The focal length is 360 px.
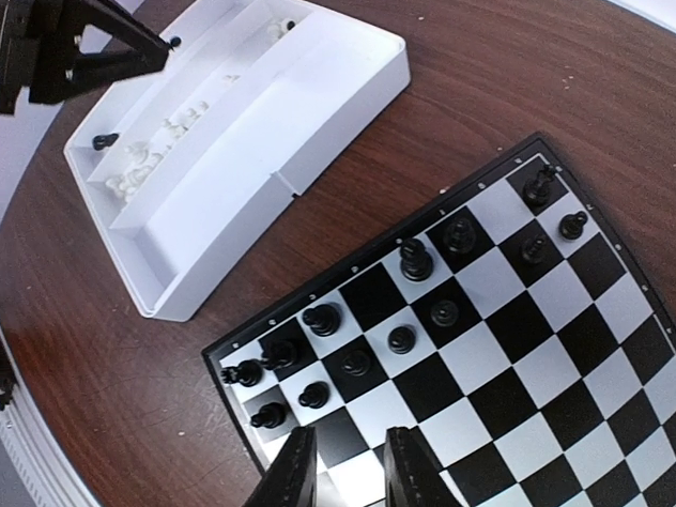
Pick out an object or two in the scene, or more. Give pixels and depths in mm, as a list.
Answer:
- board (510, 360): 183 mm

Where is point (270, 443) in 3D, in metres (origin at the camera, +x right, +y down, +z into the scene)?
(-0.044, 0.122, 0.209)

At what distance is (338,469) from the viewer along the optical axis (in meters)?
0.194

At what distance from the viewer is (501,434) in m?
0.174

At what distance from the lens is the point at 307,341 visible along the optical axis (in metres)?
0.219

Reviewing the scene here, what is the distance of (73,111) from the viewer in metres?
0.419

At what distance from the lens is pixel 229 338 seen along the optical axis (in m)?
0.234

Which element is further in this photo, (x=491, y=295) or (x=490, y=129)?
(x=490, y=129)

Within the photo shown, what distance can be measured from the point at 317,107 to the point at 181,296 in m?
0.179

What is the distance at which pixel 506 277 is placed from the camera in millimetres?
195

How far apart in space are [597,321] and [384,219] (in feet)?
0.500

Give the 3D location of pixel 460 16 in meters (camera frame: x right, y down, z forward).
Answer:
(0.111, -0.216, 0.269)

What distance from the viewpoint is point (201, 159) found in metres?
0.298

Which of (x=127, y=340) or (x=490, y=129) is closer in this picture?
(x=490, y=129)

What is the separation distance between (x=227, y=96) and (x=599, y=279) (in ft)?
0.997

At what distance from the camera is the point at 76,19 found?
0.415 feet

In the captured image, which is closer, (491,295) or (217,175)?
(491,295)

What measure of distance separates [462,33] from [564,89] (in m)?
0.101
